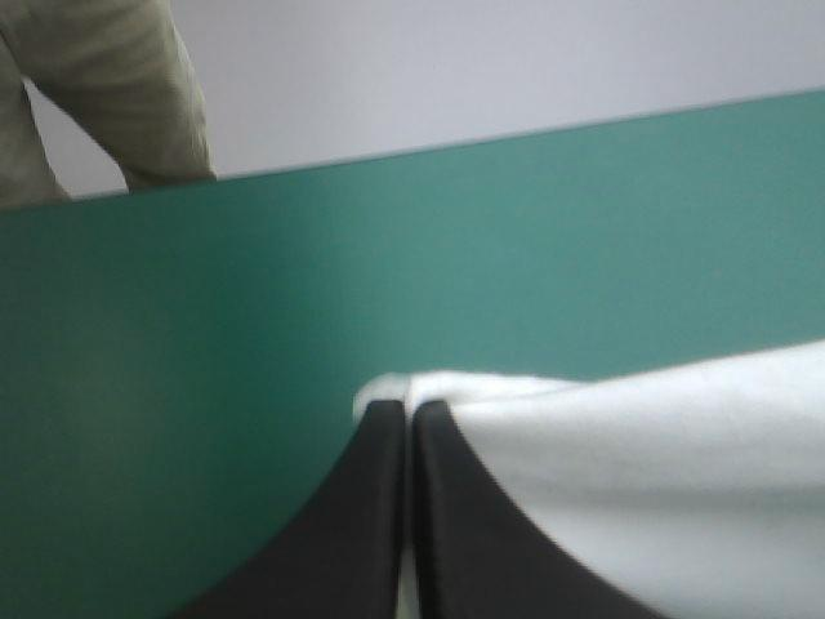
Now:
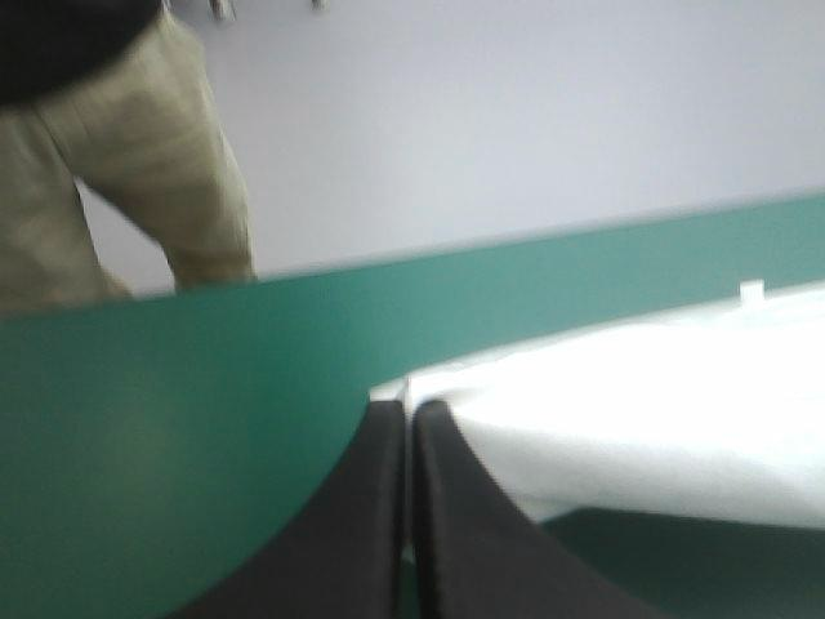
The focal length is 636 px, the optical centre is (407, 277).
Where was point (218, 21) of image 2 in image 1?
out of view
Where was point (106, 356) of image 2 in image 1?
[65, 253]
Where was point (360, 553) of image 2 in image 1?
on the gripper
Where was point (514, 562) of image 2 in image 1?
on the gripper
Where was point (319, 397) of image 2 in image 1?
[276, 292]
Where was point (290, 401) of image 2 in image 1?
[249, 295]
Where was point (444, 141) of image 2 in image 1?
[409, 72]
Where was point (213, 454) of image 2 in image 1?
[174, 342]
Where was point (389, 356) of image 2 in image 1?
[345, 255]
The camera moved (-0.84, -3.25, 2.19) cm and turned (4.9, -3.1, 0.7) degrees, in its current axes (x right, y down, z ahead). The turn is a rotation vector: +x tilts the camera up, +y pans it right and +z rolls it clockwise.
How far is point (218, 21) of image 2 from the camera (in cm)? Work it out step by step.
Match in image 1: out of view, so can't triangulate
Depth ~ 236.6 cm
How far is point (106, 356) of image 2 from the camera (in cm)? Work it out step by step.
Match in image 1: (65, 253)
Lens distortion: small
Corrected for the turn = (65, 253) rotated by (-4.9, 3.1, -0.7) degrees = (108, 311)
Disparity in y = 311 - 356 = -45 px
Pixels from centre = 311 - 277 = 34 px
Depth = (focal length * move down - pixels from centre * move ahead) / disparity = (636 * (-3.25) - 34 * 2.19) / (-45) = (-2067 - 74.46) / (-45) = -2141.46 / (-45) = 47.6 cm
